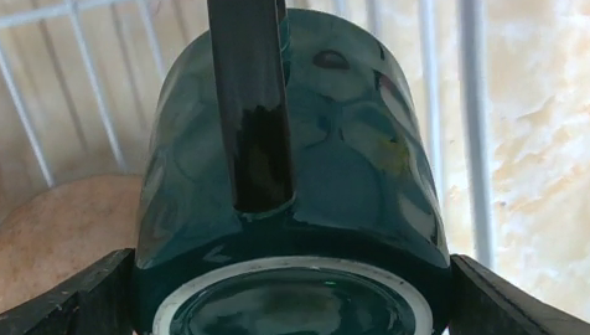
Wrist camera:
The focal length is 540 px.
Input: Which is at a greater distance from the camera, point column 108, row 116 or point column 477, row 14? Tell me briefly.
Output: Point column 477, row 14 sits farther back.
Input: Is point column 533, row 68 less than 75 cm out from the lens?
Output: Yes.
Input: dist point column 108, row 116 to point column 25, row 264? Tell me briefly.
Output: About 8.3 cm apart.
